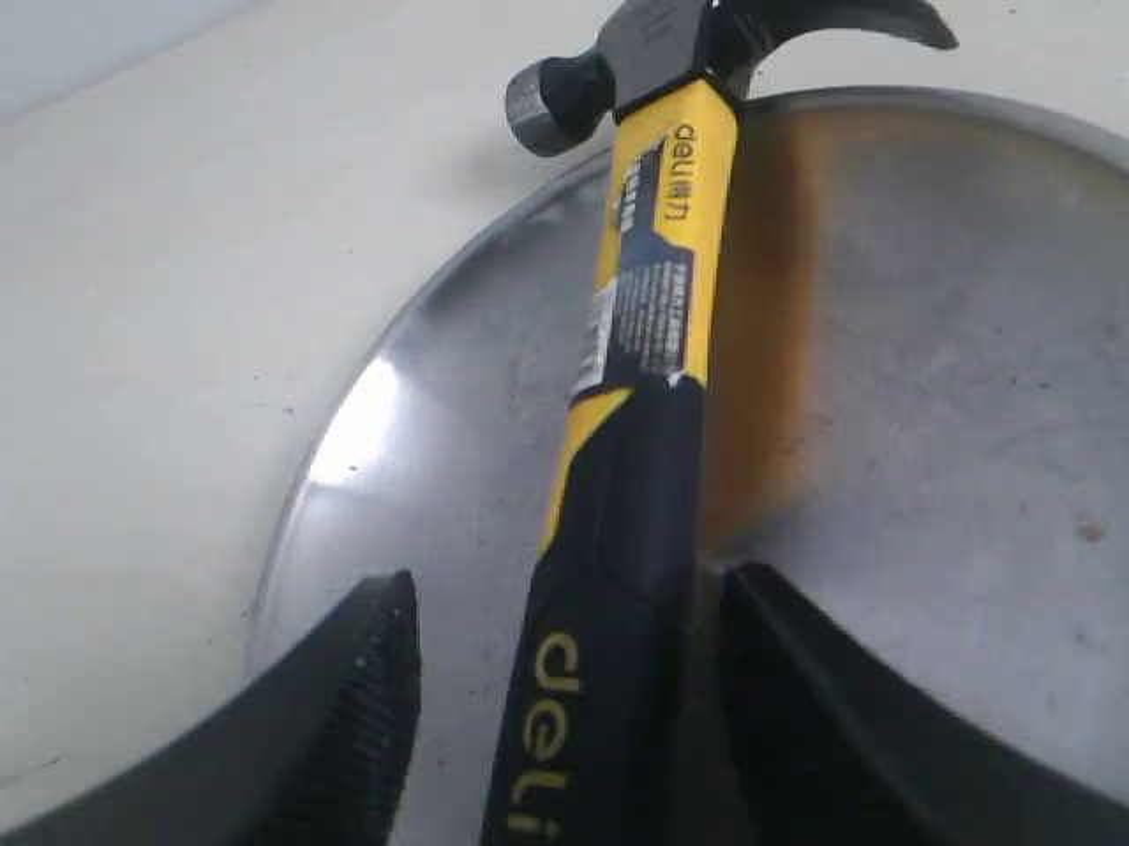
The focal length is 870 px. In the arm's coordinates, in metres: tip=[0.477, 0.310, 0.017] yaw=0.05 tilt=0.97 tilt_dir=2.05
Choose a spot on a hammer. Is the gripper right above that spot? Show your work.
Hammer: at (662, 231)
Going straight down, the gripper lands at: (572, 633)
Offset right in the picture ≈ 0.013 m
Offset up in the picture ≈ 0.069 m
Picture right, in the arm's axes = (cos(yaw), sin(yaw)) = (cos(0.05), sin(0.05)) = (0.999, 0.050)
Picture up, in the arm's axes = (-sin(yaw), cos(yaw)) = (-0.050, 0.999)
Move = offset right · picture right + offset up · picture up = 0.013 · (0.999, 0.050) + 0.069 · (-0.050, 0.999) = (0.010, 0.070) m
Target = tip + move = (0.477, 0.310) + (0.010, 0.070) = (0.487, 0.380) m
Distance to move = √(0.010² + 0.070²) = 0.071 m
Lined up (within 0.02 m)? 0.071 ≥ 0.02, so no
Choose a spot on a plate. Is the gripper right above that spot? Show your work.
Plate: at (918, 353)
Going straight down, the gripper lands at: (572, 633)
Offset right in the picture ≈ 0.047 m
Offset up in the picture ≈ 0.054 m
Picture right, in the arm's axes = (cos(yaw), sin(yaw)) = (cos(0.05), sin(0.05)) = (0.999, 0.050)
Picture up, in the arm's axes = (-sin(yaw), cos(yaw)) = (-0.050, 0.999)
Move = offset right · picture right + offset up · picture up = 0.047 · (0.999, 0.050) + 0.054 · (-0.050, 0.999) = (0.044, 0.056) m
Target = tip + move = (0.477, 0.310) + (0.044, 0.056) = (0.521, 0.366) m
Distance to move = √(0.044² + 0.056²) = 0.071 m
Lined up (within 0.02 m)? 0.071 ≥ 0.02, so no
